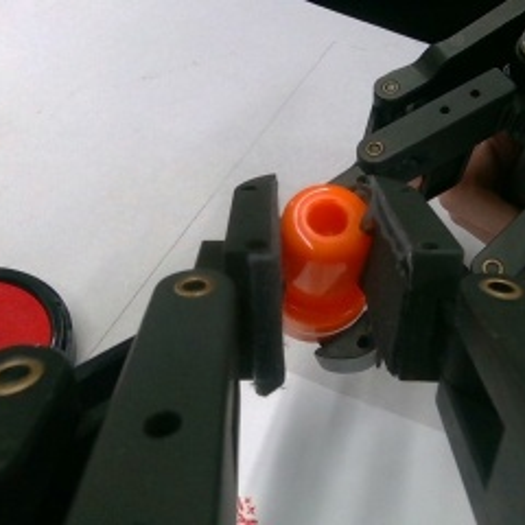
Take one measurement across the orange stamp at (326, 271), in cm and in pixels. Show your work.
Physical size ≈ 3.3 cm
Opposite edges: (324, 184), (328, 335)
Apparent size = √((328 - 324)² + (335 - 184)²) = 151 px
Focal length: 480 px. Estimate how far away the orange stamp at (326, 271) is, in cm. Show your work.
Distance from the camera = focal length × physical size / apparent size = 480 × 3.3 / 151 = 10.5 cm
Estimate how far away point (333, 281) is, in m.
0.101
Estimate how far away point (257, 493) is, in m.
0.161
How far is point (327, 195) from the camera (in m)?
0.103
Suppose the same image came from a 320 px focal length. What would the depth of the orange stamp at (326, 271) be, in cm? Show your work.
Distance from the camera = focal length × physical size / apparent size = 320 × 3.3 / 151 = 7.0 cm
